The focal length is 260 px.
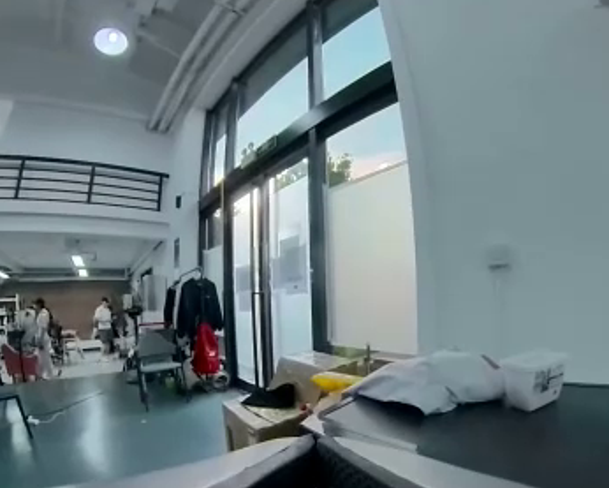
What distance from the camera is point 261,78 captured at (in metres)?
3.45

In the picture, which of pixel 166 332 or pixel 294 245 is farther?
pixel 166 332

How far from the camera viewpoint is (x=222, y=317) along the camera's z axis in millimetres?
3158

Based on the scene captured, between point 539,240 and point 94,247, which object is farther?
point 94,247

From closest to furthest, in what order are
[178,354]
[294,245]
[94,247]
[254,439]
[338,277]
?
[254,439] → [338,277] → [294,245] → [178,354] → [94,247]

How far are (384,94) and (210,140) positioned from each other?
3.45 meters

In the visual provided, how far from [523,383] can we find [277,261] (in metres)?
2.29

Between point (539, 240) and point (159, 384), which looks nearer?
point (539, 240)

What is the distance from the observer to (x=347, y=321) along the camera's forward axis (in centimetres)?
184.7

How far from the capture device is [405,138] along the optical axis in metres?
1.31

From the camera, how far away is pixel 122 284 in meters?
6.67

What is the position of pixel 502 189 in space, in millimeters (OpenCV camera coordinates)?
(790, -256, 944)

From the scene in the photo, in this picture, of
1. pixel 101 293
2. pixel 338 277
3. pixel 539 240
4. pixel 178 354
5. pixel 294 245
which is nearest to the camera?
pixel 539 240

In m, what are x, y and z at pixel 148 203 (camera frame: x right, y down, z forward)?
(-2.943, -0.861, 4.803)

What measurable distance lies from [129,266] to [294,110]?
653.6 centimetres

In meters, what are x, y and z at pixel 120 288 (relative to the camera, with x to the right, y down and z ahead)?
(-5.147, 1.017, 6.600)

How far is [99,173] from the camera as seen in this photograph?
4278 millimetres

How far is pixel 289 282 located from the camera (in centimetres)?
237.1

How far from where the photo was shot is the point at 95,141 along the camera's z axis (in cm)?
431.0

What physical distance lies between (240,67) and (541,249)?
173.24 inches

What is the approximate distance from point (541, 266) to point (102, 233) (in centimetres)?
531.6

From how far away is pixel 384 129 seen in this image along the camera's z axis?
6.056ft

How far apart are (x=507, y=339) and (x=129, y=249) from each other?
704.2 centimetres
